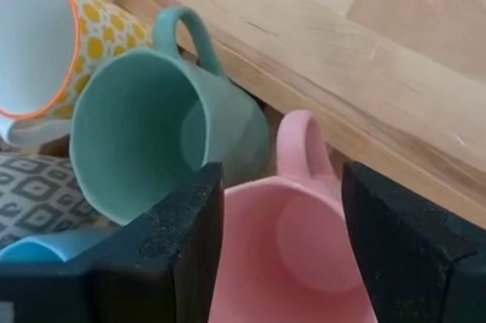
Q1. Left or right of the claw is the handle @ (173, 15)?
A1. left

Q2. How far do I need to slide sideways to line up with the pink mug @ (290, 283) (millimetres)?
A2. right by 14 mm

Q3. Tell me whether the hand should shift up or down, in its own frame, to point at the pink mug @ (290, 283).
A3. down

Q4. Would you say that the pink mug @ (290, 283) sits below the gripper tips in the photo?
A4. yes

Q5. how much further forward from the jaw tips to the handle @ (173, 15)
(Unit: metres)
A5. about 0.13 m

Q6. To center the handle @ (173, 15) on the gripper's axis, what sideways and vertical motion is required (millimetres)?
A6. left by 52 mm / up by 25 mm

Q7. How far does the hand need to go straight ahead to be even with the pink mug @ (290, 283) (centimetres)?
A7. about 10 cm

